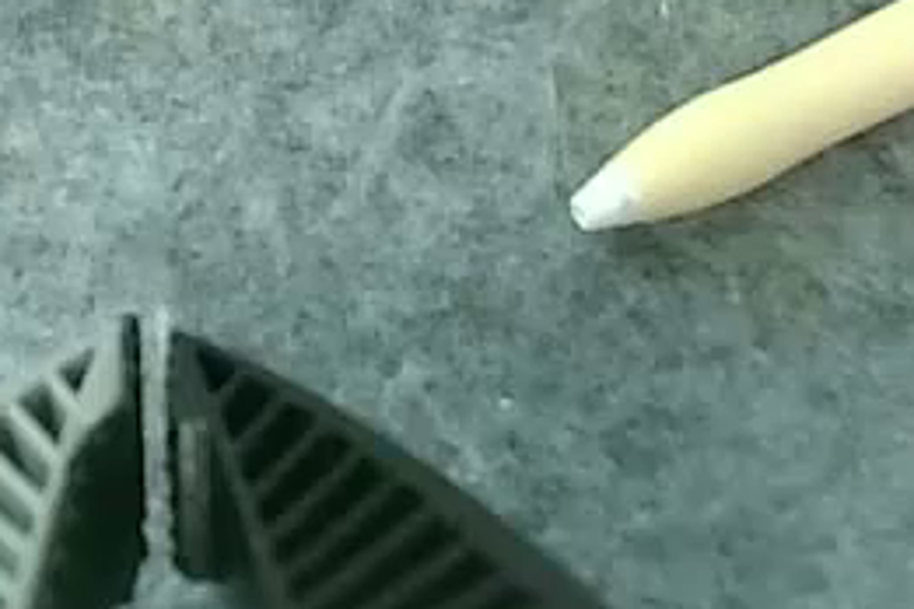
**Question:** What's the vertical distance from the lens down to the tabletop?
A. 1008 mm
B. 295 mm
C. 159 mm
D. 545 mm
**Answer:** C

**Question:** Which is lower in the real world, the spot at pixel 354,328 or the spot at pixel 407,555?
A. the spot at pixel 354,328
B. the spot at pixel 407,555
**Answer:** A

